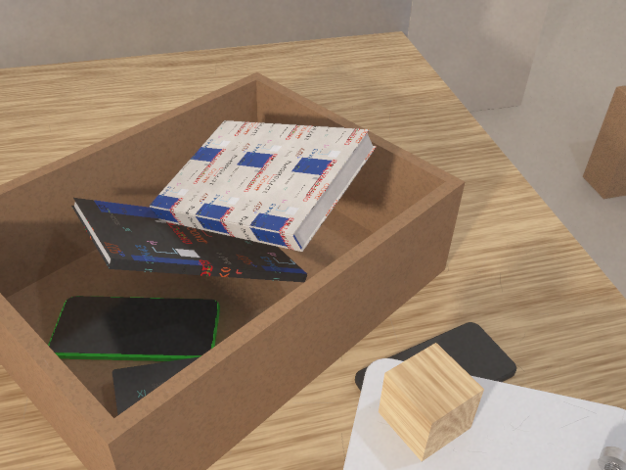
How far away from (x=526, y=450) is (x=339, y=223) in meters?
0.390

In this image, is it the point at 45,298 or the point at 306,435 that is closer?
the point at 306,435

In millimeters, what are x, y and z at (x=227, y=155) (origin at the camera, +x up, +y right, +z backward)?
(79, -85, -650)

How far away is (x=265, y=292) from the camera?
2.233ft

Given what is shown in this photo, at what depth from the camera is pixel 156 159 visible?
721mm

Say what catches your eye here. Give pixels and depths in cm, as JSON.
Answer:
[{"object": "phone", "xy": [135, 328], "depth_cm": 62.9}, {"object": "book", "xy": [265, 181], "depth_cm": 59.2}]

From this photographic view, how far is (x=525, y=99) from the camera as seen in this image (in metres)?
2.289

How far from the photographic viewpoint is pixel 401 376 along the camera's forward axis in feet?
1.342

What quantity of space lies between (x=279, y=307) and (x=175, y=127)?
300 millimetres

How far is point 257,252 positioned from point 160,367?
149mm

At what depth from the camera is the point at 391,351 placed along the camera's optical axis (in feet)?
2.074

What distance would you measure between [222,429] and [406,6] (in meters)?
0.855

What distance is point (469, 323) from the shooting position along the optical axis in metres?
0.650

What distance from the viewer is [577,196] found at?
1885 millimetres

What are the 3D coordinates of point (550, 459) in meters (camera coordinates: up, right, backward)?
(-0.143, 0.151, -0.418)

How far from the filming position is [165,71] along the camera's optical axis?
102.9 cm

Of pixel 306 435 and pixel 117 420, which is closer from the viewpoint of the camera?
pixel 117 420

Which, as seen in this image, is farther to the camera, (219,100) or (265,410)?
(219,100)
